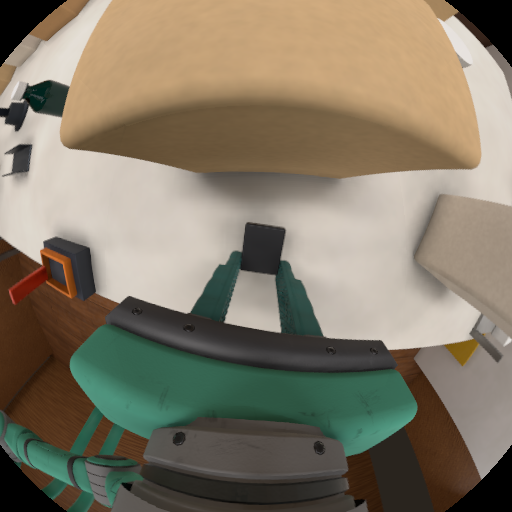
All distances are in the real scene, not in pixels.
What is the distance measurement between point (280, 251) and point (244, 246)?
3.6cm

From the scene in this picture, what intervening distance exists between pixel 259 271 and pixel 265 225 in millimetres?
48

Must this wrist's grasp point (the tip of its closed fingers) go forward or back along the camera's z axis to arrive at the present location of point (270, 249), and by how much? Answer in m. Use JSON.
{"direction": "back", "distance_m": 0.019}

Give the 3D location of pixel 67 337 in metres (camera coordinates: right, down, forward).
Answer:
(-2.676, 1.157, 1.590)

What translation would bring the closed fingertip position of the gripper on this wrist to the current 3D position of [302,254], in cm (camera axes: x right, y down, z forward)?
(5.4, -1.3, 2.6)

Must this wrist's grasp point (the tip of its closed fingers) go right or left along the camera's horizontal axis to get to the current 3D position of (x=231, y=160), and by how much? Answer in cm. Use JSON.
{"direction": "left", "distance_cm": 2.1}

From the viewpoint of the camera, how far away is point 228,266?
6.22 inches

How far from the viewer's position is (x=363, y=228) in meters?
0.219

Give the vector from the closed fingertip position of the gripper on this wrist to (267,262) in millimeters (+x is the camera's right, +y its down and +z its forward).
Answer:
(8, -4, -15)

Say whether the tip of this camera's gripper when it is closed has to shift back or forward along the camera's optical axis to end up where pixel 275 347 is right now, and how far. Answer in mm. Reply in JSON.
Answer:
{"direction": "back", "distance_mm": 140}

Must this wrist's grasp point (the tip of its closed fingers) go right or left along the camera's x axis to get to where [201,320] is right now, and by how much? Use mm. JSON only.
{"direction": "left", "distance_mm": 26}

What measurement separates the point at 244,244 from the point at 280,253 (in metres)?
0.037

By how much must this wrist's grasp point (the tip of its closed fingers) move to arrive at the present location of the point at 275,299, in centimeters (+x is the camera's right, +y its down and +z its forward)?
(2.3, 4.8, 4.7)

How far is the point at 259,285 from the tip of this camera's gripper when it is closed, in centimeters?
5.0

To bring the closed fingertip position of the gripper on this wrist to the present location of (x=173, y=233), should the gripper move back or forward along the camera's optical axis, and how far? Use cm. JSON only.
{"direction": "forward", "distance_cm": 2.3}

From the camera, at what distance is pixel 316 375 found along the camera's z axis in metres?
0.055

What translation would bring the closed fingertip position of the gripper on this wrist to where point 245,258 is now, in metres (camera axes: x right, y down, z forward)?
(-0.014, -0.008, -0.015)

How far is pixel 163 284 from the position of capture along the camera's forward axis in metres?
0.256

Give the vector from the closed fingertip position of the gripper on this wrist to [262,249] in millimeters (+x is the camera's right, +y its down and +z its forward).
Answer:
(3, -17, -19)

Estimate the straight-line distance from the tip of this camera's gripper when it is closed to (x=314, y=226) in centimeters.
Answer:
8.3
